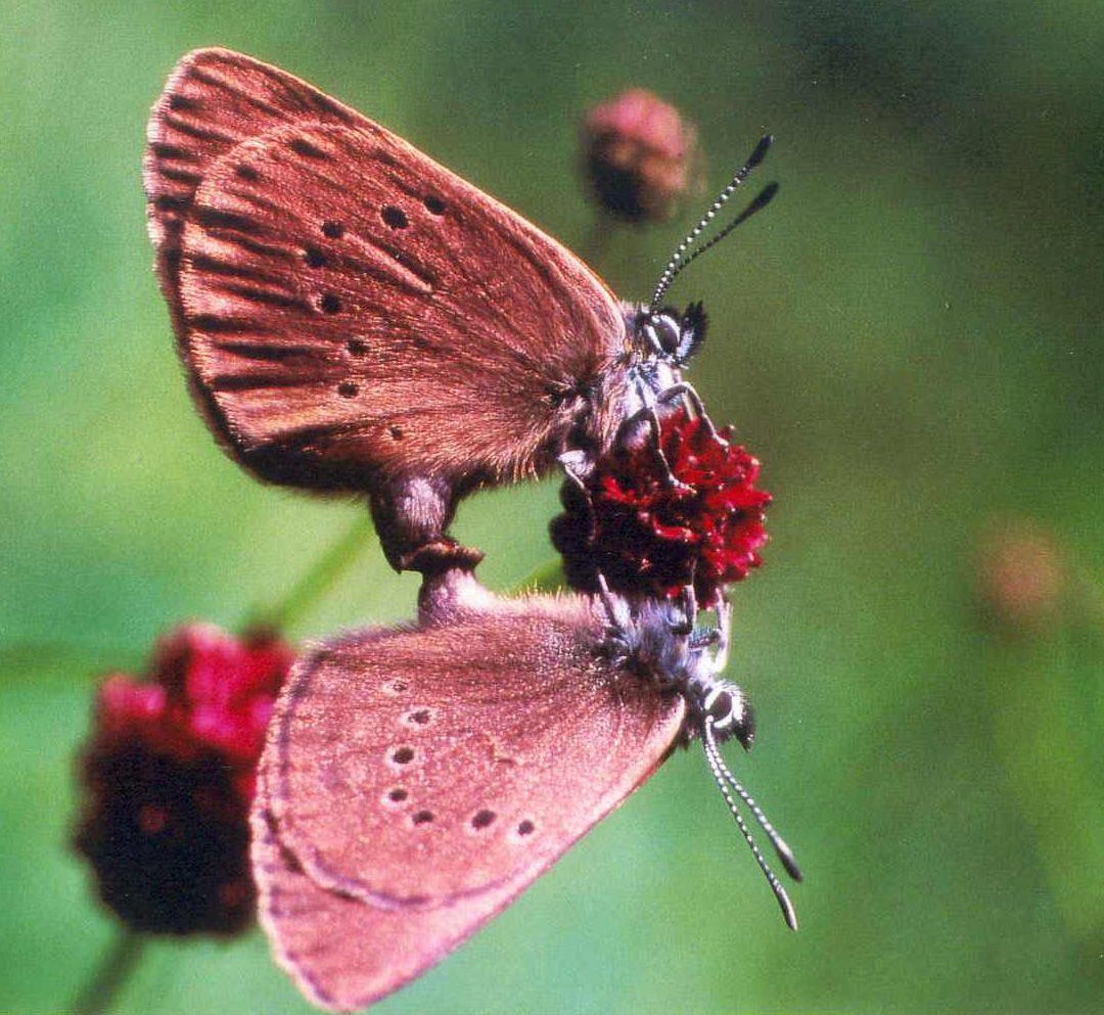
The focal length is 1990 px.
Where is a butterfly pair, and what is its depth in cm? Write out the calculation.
Location: (423, 421)
Endpoints: (336, 103), (502, 905)
Size in the image = √((502 − 336)² + (905 − 103)²) = 819 px
Actual size ≈ 2.8 cm
Distance from the camera = focal length × actual size / size in the image = 1990 × 2.8 / 819 = 6.8 cm
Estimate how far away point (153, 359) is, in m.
0.087
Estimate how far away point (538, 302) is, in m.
0.069
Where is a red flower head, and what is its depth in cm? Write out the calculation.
Location: (180, 781)
Endpoints: (151, 931), (209, 627)
Size in the image = √((209 − 151)² + (931 − 627)²) = 309 px
Actual size ≈ 1.1 cm
Distance from the camera = focal length × actual size / size in the image = 1990 × 1.1 / 309 = 7.1 cm
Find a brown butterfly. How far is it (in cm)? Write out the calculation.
Location: (383, 305)
Endpoints: (145, 164), (612, 437)
Size in the image = √((612 − 145)² + (437 − 164)²) = 541 px
Actual size ≈ 1.9 cm
Distance from the camera = focal length × actual size / size in the image = 1990 × 1.9 / 541 = 7.0 cm
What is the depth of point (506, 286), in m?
0.069
